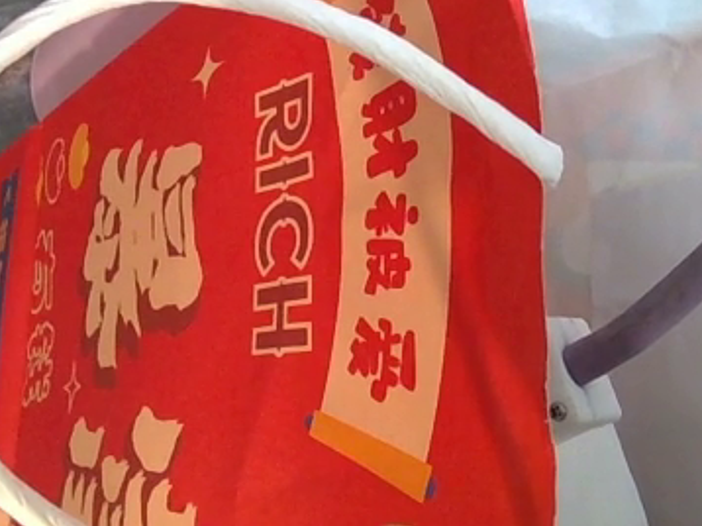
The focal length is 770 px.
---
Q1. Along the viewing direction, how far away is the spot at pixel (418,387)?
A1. It's 12.7 cm away.

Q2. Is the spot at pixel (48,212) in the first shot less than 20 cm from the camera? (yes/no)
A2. No.

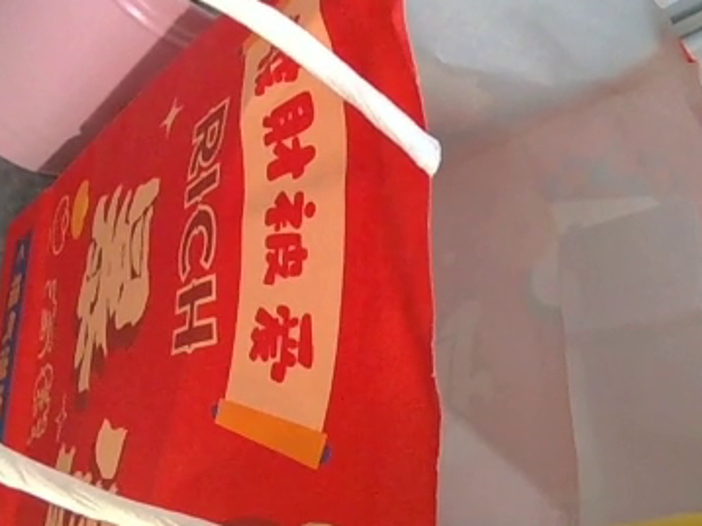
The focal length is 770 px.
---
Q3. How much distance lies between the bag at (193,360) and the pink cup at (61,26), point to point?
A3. The distance is about 16.9 cm.

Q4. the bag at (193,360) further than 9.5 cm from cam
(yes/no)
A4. Yes.

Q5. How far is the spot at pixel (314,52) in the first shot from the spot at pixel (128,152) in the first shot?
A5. About 8.4 cm.

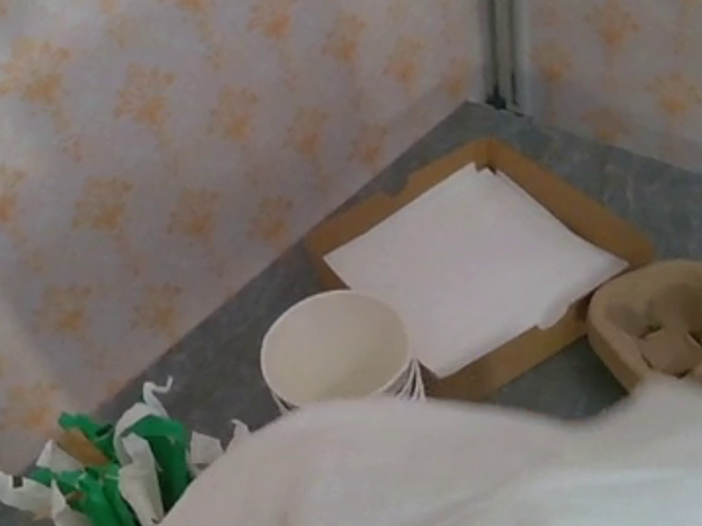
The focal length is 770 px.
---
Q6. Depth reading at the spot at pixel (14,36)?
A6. Roughly 51.9 cm from the viewpoint.

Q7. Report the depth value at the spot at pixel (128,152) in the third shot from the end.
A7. Roughly 22.4 cm.

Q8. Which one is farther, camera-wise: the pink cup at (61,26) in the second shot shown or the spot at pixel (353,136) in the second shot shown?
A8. It's the pink cup at (61,26) in the second shot shown.

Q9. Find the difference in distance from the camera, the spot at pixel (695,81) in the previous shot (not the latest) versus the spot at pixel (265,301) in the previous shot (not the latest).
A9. Close to 6.8 cm.

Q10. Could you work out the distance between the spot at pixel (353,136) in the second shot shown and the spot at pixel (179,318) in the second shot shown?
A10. They're about 6.2 cm apart.

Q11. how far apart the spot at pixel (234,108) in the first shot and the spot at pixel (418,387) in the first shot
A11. It's about 9.0 cm.

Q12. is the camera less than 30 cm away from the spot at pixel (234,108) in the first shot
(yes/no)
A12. Yes.

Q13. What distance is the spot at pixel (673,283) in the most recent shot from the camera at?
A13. Roughly 57.7 cm.

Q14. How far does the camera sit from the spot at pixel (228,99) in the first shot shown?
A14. Maybe 18.8 cm.

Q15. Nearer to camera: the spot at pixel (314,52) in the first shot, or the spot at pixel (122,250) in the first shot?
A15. The spot at pixel (314,52) in the first shot.

